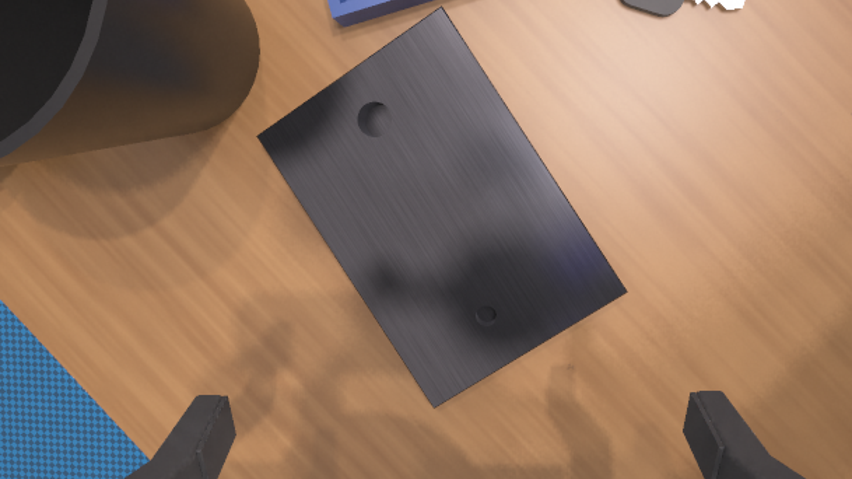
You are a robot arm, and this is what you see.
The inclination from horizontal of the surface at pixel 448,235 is 0°.
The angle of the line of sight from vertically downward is 11°.
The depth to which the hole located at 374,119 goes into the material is 1.1 cm.
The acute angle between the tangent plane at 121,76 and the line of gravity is 8°.
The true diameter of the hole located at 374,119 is 1.2 cm.
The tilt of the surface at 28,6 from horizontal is 82°.
